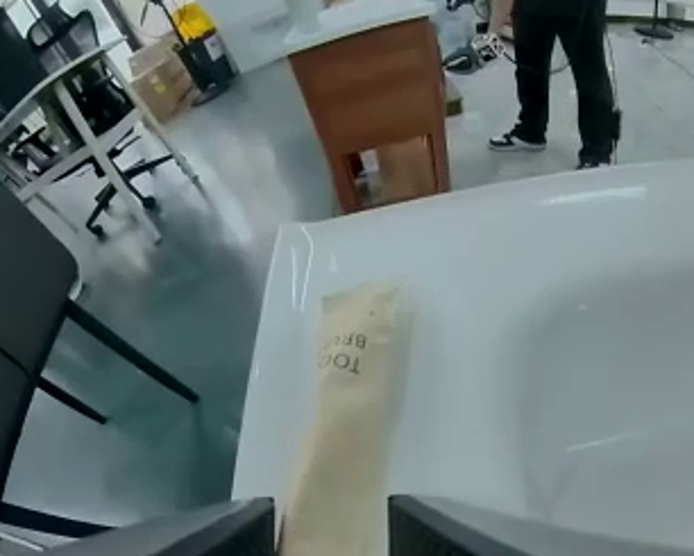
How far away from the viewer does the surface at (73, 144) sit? Depth: 48.7 in.
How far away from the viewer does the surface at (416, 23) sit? Depth: 31.8 in.
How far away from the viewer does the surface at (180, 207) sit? Depth: 59.2 in.
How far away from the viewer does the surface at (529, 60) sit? Depth: 48.7 in.
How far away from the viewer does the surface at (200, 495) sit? Depth: 23.8 in.
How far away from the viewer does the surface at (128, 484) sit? Depth: 25.5 in.
